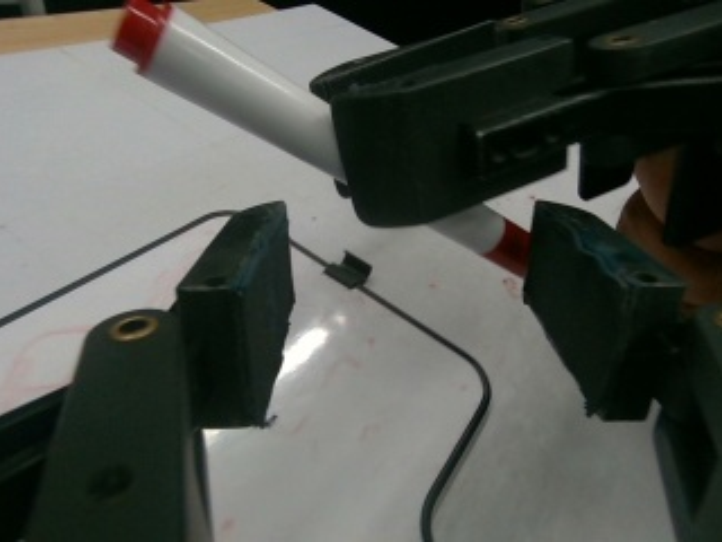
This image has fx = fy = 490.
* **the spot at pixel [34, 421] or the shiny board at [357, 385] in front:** The spot at pixel [34, 421].
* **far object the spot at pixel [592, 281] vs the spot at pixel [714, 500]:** The spot at pixel [592, 281].
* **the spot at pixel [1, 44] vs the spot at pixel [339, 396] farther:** The spot at pixel [1, 44].
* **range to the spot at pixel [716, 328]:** 6.8 centimetres.
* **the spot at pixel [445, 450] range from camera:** 18.0 centimetres.
